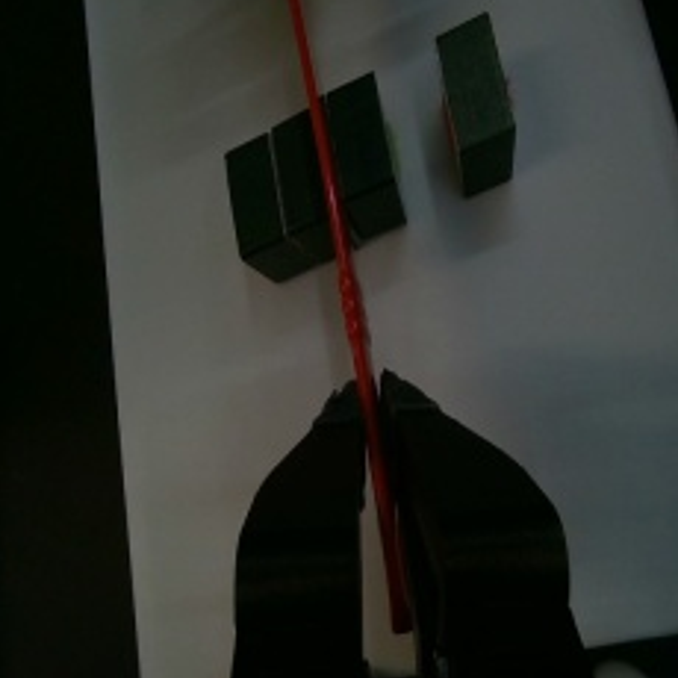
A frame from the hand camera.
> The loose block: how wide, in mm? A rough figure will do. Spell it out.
Twenty-two millimetres
